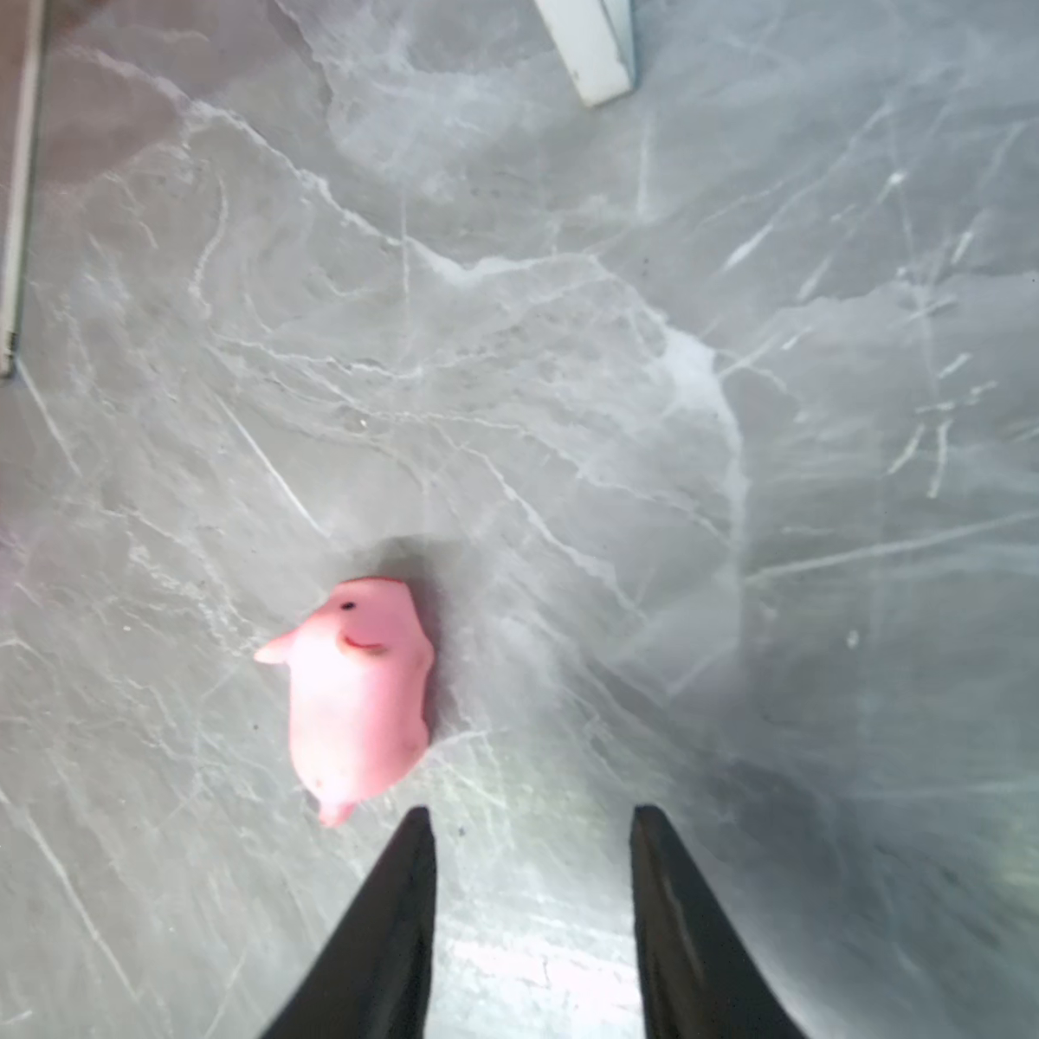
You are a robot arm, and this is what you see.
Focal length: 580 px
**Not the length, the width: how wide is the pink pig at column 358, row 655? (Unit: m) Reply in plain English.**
It's about 0.035 metres across.

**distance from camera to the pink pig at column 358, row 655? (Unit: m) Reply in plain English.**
Roughly 0.128 metres.

